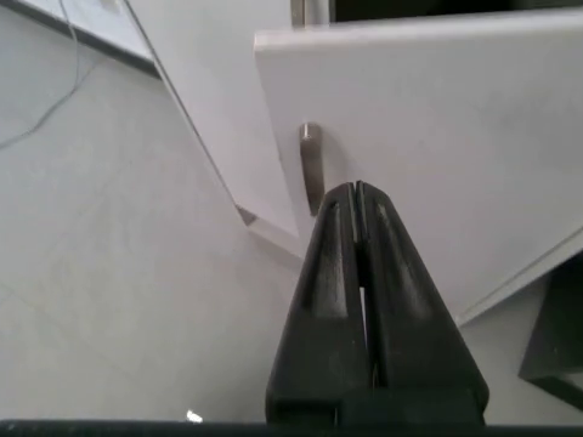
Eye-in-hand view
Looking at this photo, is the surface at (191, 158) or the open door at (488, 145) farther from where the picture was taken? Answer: the surface at (191, 158)
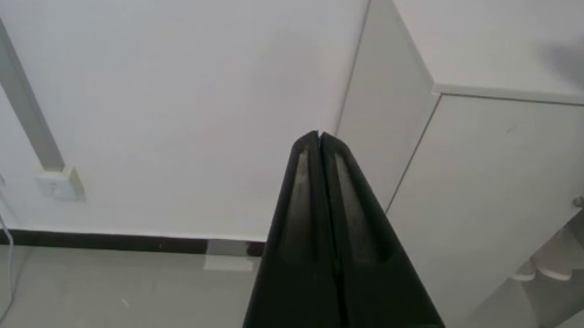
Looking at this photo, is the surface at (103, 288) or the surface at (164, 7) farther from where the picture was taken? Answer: the surface at (103, 288)
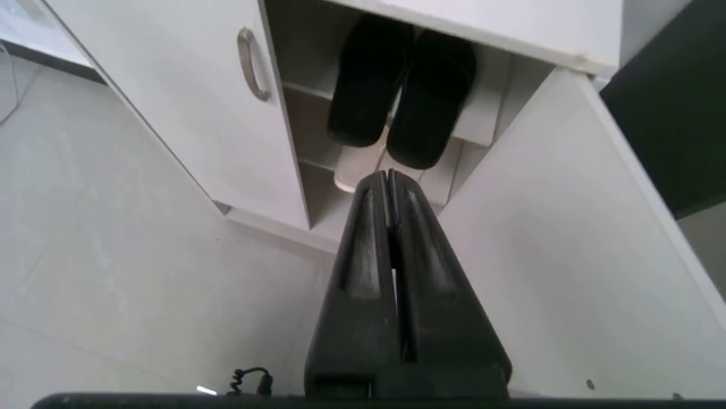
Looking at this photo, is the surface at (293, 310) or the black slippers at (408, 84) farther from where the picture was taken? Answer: the surface at (293, 310)
